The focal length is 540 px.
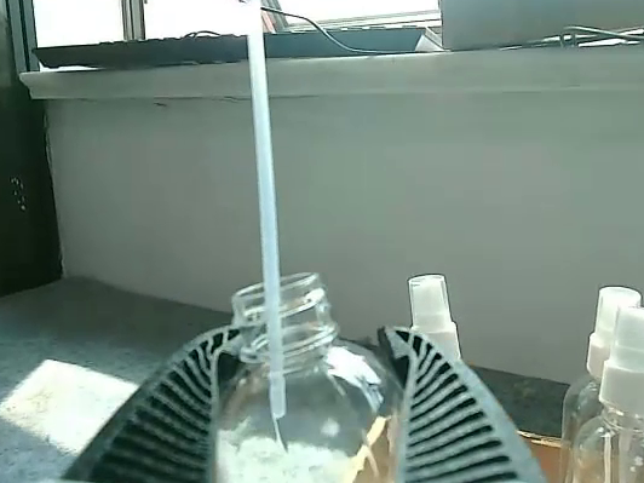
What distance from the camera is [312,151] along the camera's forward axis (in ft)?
1.635

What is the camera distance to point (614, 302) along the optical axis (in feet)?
0.770

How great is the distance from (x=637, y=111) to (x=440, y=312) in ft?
0.775

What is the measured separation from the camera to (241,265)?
1.869 ft

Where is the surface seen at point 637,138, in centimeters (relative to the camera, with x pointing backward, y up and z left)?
(-37.3, 7.2, -22.0)

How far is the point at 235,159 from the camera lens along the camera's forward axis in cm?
54.3

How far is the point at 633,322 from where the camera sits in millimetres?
214

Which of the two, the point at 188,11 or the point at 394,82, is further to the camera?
the point at 188,11

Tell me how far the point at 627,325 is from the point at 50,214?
2.234 feet

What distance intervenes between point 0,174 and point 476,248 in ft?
1.813

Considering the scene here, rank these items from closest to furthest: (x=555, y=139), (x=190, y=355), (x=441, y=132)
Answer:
(x=190, y=355) → (x=555, y=139) → (x=441, y=132)

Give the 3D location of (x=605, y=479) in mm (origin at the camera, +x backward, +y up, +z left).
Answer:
(-227, -100, -119)

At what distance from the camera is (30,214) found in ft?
2.266

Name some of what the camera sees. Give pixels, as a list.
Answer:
- upright clear bottle (291, 417)

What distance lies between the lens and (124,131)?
1.985 feet

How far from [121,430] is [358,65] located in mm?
391

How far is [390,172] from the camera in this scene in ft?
1.531

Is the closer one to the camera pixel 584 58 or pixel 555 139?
pixel 584 58
